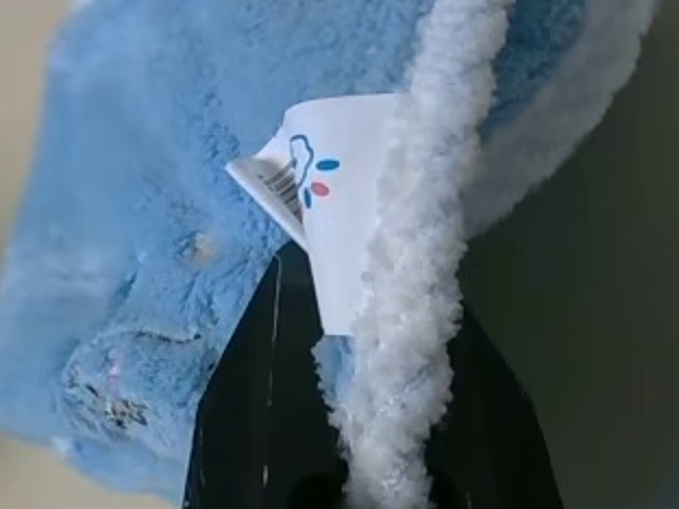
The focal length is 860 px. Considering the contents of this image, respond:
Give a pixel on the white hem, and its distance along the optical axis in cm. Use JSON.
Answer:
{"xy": [436, 209], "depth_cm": 9.1}

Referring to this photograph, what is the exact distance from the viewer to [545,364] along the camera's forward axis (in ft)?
0.447

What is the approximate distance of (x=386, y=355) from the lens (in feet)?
0.283

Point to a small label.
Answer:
[316,188]

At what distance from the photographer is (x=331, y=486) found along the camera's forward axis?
0.083 metres

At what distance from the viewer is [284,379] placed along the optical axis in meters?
0.092

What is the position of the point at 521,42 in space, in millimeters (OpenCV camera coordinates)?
(23, -27, 110)

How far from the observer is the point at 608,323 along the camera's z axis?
131mm

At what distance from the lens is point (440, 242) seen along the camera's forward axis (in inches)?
3.53

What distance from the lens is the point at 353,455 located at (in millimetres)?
84

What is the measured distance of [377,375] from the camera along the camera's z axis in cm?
8.6

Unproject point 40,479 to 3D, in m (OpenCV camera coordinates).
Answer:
(-0.081, 0.061, 0.229)
